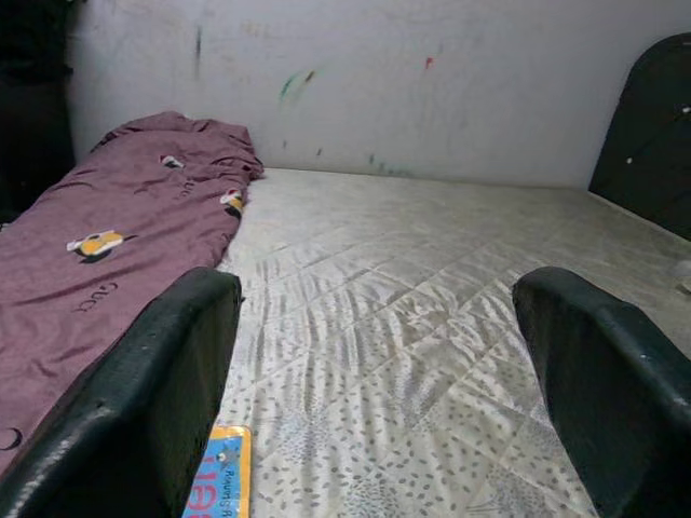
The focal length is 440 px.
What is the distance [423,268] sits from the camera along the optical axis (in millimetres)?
887

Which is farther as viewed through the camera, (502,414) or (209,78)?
(209,78)

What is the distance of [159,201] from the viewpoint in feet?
3.247

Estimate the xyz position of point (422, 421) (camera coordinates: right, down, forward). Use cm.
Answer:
(9.0, 19.7, 51.8)

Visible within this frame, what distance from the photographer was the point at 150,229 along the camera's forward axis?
86.4cm

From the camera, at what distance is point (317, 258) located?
877mm

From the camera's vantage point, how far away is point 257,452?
458 mm

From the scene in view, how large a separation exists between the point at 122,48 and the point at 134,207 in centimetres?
61.4

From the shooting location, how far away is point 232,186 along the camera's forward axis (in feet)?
3.668

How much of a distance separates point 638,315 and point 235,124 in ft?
4.703

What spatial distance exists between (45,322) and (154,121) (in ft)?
2.872

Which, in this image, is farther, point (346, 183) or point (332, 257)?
point (346, 183)

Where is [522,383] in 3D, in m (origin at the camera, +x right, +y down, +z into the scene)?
(0.238, 0.176, 0.597)

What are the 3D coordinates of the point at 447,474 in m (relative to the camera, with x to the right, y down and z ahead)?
(0.105, 0.228, 0.455)

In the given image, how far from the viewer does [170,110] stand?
1.344 metres

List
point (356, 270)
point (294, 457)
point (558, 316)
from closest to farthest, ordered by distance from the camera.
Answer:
point (558, 316)
point (294, 457)
point (356, 270)

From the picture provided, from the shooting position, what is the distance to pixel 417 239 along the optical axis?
1.025 meters

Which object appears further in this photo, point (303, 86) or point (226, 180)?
point (303, 86)

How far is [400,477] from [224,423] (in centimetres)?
19.8

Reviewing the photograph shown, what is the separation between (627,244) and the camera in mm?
1150

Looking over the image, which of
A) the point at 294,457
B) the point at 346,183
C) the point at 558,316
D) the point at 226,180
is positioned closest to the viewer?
the point at 558,316

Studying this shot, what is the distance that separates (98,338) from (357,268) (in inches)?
18.02

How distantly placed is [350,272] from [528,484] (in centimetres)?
47.1
